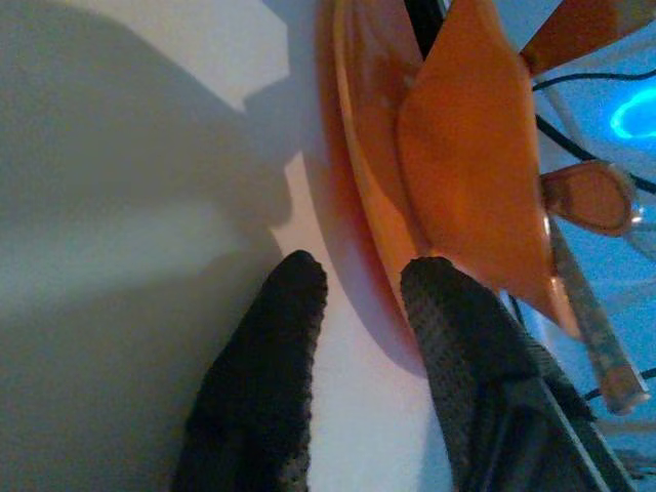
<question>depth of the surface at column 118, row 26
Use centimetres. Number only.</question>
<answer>7.9</answer>
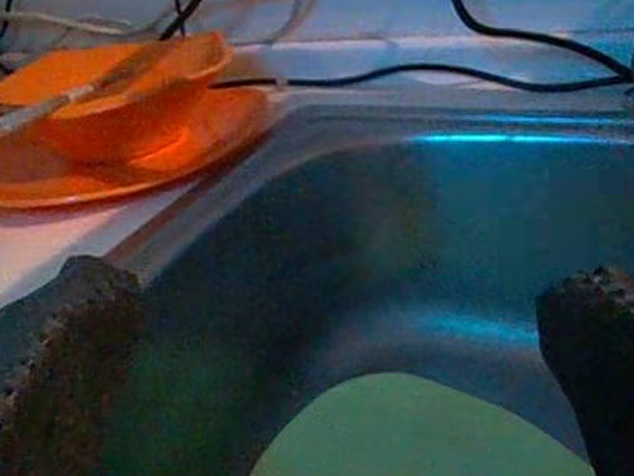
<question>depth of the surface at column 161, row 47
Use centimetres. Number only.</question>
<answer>50.6</answer>
